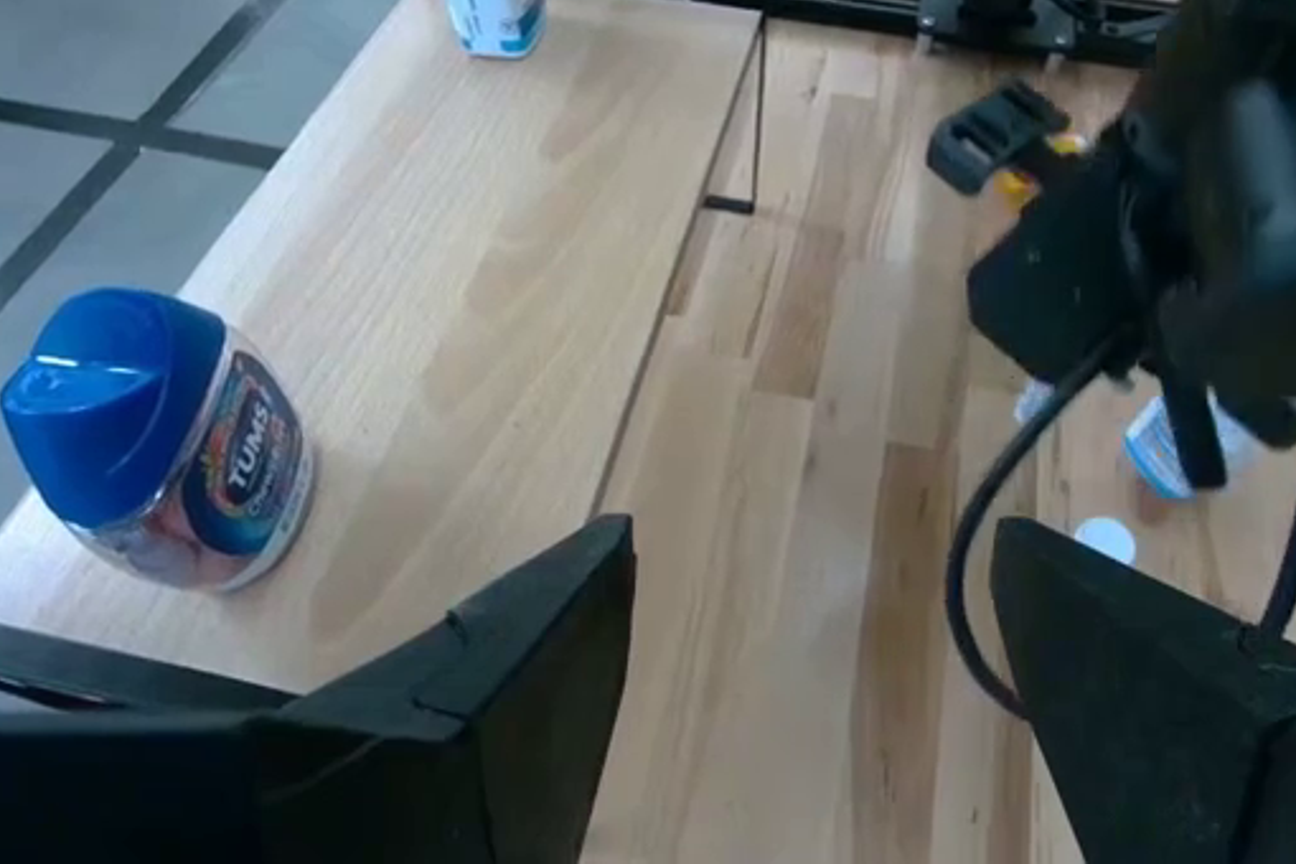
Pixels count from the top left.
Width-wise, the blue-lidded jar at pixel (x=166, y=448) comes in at 88 millimetres.
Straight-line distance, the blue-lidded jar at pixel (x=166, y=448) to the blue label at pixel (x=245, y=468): 30 millimetres.
